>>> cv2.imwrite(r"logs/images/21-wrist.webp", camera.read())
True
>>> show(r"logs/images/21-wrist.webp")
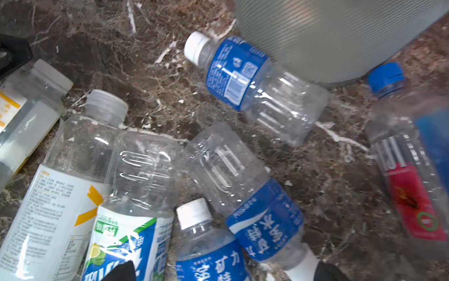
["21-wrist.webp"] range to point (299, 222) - 193 millimeters.
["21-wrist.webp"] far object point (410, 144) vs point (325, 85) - Point (325, 85).
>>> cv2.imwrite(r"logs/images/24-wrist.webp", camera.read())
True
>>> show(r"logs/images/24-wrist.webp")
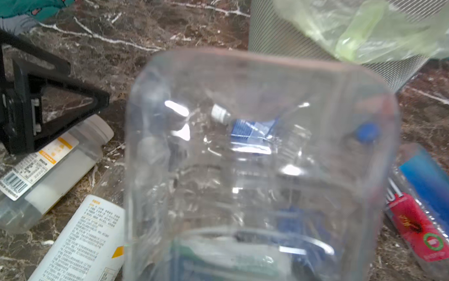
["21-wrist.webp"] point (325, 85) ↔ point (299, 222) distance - 161 millimeters.
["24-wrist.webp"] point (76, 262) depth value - 188 millimeters.
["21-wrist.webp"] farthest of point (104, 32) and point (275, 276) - Point (104, 32).
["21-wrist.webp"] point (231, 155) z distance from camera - 202 millimeters.
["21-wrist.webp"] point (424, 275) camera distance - 227 millimeters.
